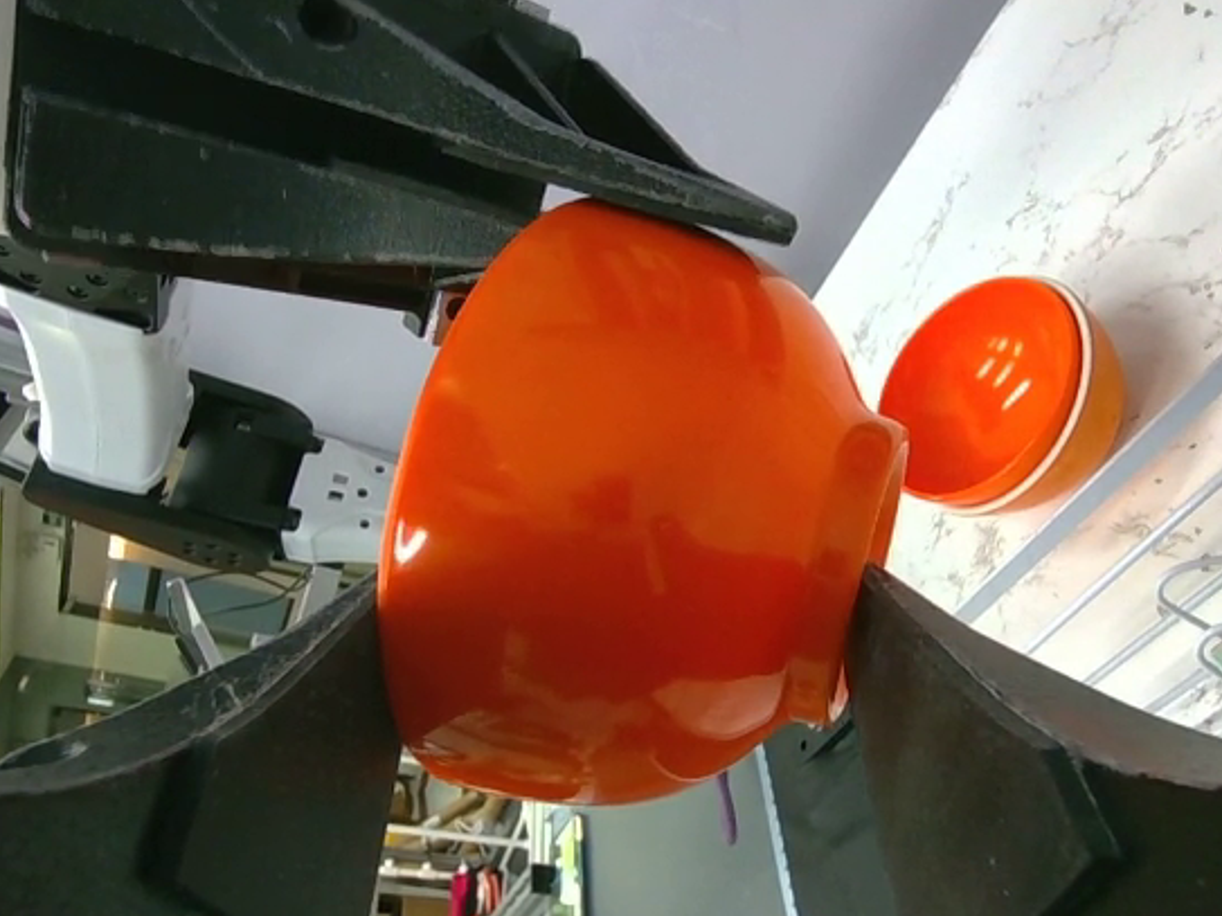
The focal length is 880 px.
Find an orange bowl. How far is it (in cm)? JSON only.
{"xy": [642, 498], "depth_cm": 11.8}
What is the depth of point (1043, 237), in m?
0.496
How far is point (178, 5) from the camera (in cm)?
13.5
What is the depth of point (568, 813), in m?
0.893
